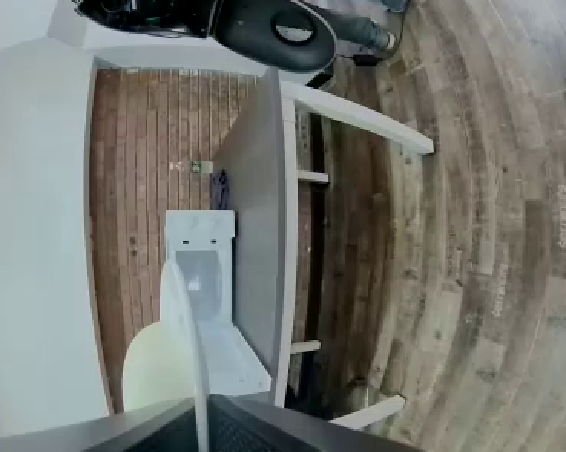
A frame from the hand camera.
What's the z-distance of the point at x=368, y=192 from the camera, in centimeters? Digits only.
132.9

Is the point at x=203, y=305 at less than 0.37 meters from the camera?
no

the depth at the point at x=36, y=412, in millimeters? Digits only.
551

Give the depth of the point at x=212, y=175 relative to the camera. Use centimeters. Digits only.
124.0

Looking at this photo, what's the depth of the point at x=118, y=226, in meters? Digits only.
1.053

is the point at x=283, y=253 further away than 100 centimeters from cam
no

